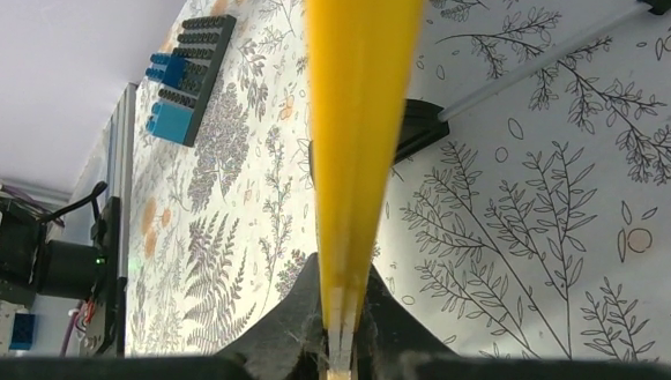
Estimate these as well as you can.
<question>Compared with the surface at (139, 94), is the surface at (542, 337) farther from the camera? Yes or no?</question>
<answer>no</answer>
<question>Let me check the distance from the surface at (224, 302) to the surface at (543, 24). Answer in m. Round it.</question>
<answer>0.26 meters</answer>
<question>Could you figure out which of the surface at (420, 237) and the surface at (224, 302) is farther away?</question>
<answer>the surface at (224, 302)</answer>
